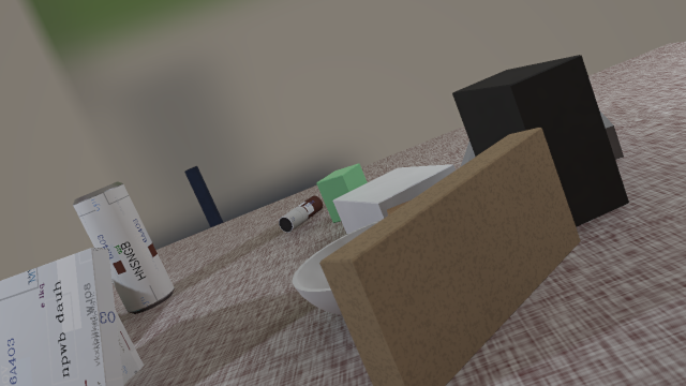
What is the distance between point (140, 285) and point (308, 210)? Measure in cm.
21.5
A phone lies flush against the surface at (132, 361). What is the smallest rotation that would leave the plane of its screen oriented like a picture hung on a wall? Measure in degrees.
0
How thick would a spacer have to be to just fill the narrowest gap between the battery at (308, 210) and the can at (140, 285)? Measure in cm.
14.0
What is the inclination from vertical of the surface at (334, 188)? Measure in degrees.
0
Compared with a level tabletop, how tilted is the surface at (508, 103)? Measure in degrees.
90
